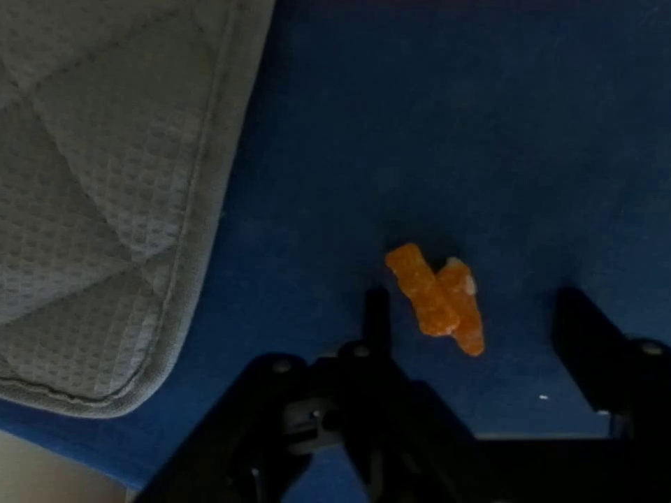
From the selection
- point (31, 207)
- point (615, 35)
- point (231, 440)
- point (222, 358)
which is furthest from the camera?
point (222, 358)

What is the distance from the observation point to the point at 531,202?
150mm

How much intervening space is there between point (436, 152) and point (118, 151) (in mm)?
88

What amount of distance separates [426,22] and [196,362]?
0.419 feet

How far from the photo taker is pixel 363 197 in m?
0.154

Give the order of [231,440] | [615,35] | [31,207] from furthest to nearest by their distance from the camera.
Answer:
[31,207]
[615,35]
[231,440]

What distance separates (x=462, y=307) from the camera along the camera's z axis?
0.150 m

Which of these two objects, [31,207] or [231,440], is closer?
[231,440]

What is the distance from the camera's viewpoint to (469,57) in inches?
5.48

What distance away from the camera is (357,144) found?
14.9cm

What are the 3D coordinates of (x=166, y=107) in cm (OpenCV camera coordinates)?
(-4.4, -3.8, 14.0)

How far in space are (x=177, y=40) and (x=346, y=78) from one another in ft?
0.146

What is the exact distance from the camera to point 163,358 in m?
0.166

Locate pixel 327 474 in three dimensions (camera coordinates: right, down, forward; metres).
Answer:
(-0.003, 0.081, 0.186)

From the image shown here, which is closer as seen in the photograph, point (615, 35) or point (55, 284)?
point (615, 35)

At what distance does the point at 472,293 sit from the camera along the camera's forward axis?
0.153 m

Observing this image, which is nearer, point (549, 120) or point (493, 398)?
point (549, 120)

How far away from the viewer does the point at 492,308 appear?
0.162 metres

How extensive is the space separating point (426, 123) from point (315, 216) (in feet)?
0.140

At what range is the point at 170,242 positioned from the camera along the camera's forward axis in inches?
6.04

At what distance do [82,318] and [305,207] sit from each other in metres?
0.077

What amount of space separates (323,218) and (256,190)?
22 mm

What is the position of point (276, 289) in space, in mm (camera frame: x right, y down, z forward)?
(-19, 12, 166)
